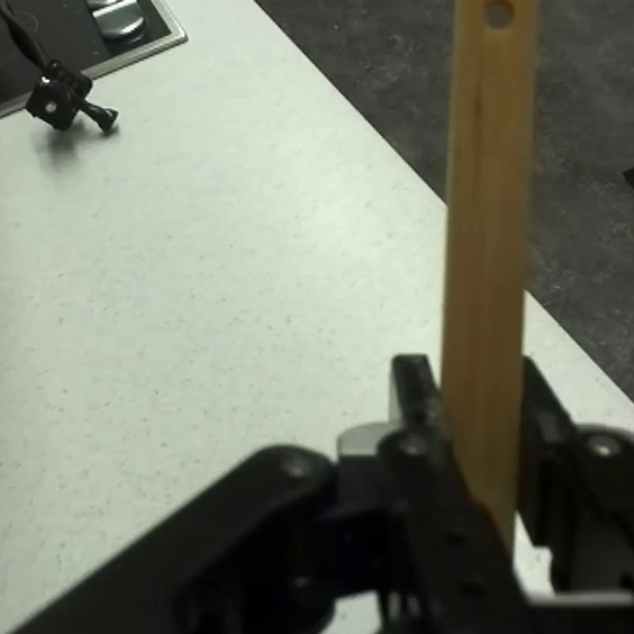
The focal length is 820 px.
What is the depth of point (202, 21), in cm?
70.4
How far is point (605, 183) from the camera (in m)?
1.743
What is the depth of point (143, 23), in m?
0.720
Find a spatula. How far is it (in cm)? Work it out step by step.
Location: (490, 177)
Edge pixels: (447, 230), (527, 233)
Span in the image = sqrt((527 - 447)^2 + (233 - 230)^2) = 80 px
Physical span: about 1.4 cm
Distance = focal length * physical span / span in the image = 820 * 1.4 / 80 = 14.3 cm
